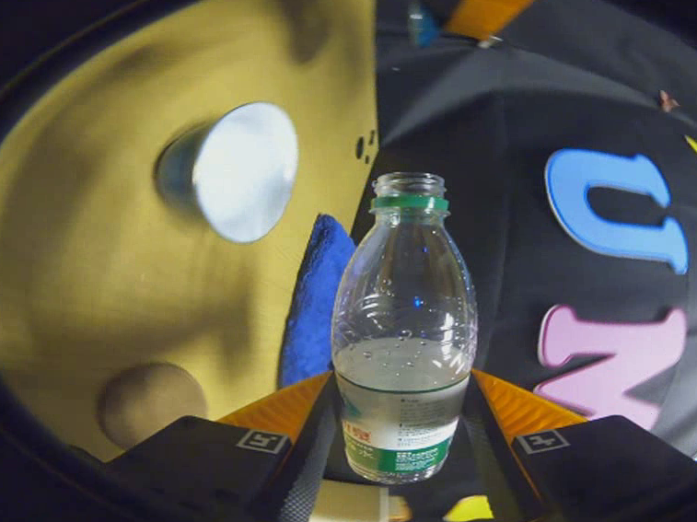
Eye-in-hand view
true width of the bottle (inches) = 2
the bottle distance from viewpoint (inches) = 4
